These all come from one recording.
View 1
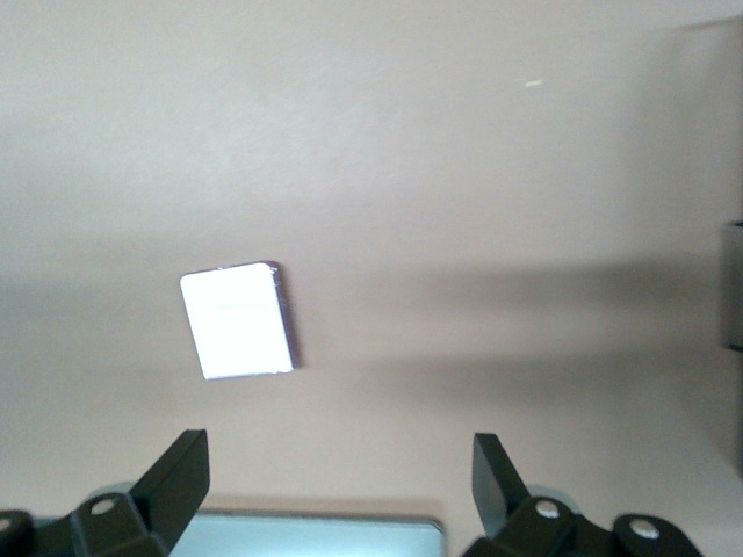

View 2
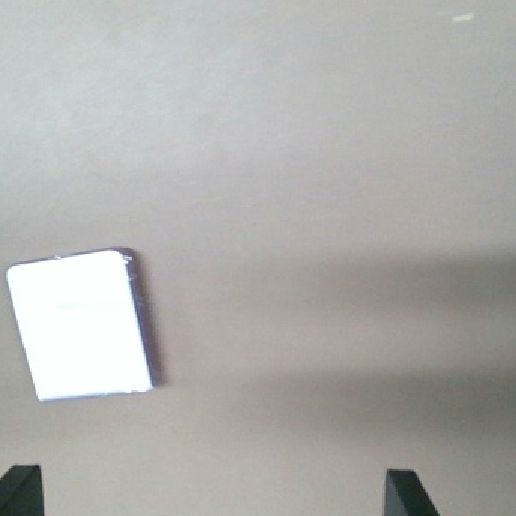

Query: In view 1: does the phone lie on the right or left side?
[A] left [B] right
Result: A
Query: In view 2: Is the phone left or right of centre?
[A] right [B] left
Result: B
